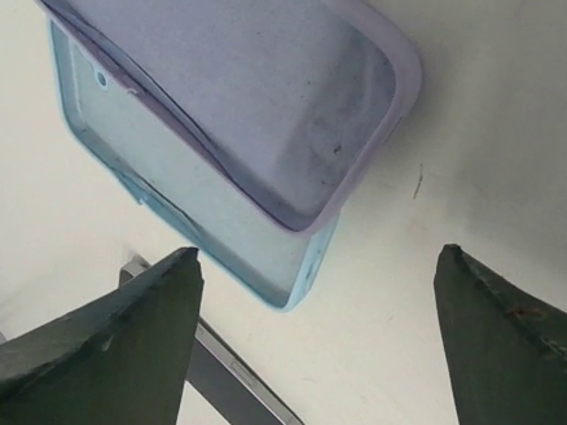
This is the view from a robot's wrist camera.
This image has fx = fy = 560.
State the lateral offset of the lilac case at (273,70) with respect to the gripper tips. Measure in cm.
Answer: My estimate is 1.5 centimeters to the left.
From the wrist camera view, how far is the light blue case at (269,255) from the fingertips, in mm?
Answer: Looks like 81 millimeters.
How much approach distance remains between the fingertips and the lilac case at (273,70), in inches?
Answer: 2.3 inches or so.
